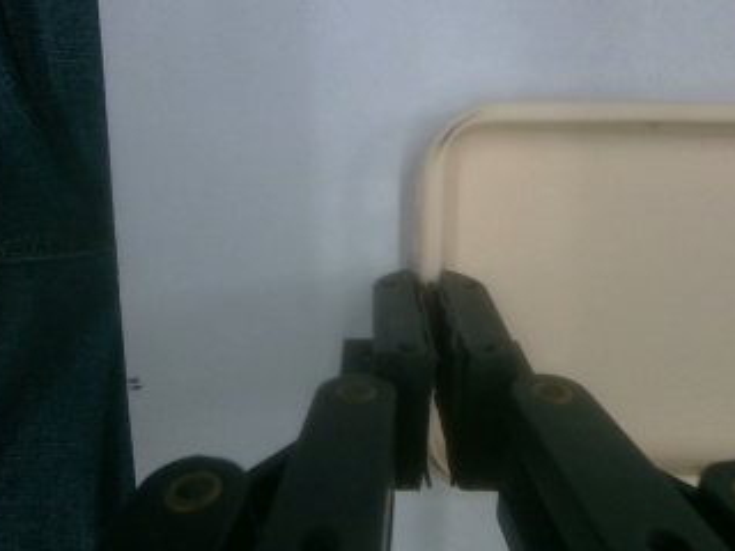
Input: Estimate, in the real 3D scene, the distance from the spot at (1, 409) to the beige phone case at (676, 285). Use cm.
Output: 19.4
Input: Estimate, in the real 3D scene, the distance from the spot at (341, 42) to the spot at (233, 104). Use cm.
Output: 2.7
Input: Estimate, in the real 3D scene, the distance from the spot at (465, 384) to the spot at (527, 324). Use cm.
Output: 3.3
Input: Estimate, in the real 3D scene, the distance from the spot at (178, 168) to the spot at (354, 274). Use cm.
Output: 4.5
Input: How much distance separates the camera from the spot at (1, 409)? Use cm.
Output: 15.7
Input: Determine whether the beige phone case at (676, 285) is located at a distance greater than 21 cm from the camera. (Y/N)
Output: N.
